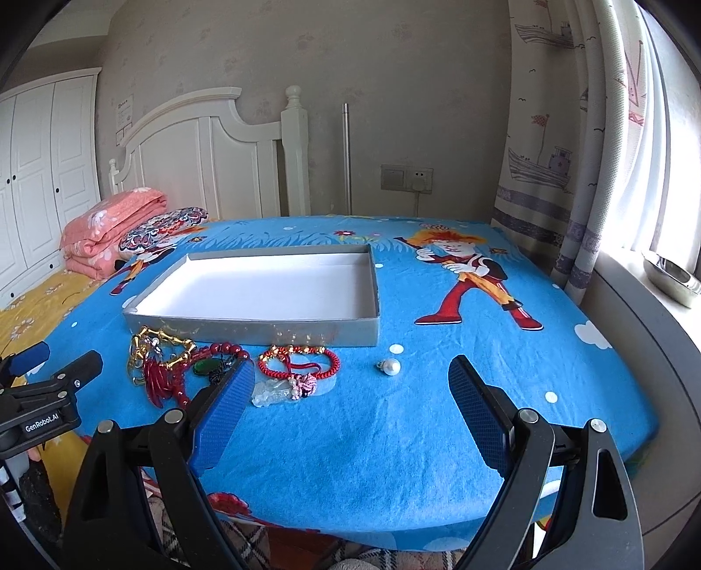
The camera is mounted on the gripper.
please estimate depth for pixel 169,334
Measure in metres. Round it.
0.24 metres
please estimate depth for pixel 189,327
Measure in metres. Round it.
0.23 metres
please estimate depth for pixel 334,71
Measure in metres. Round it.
0.71 metres
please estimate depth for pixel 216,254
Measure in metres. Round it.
0.38 metres
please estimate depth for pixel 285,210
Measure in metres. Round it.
0.99 metres
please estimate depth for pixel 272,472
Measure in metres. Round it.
0.14 metres
